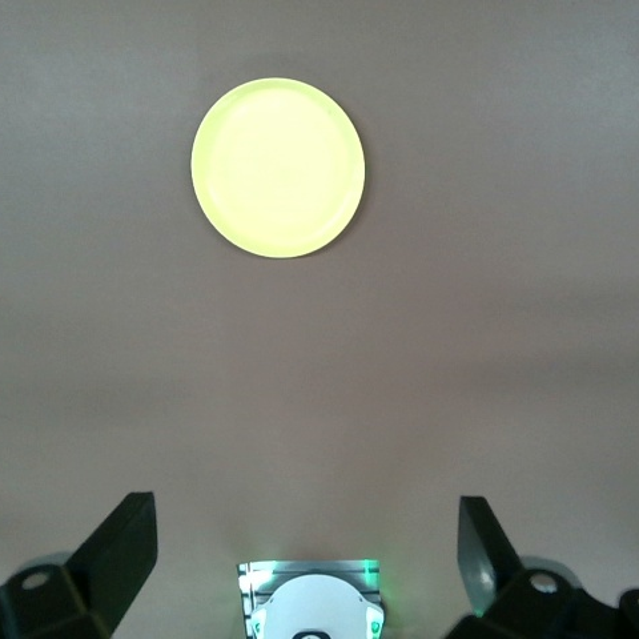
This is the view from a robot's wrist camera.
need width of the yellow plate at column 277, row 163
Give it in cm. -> 18.5
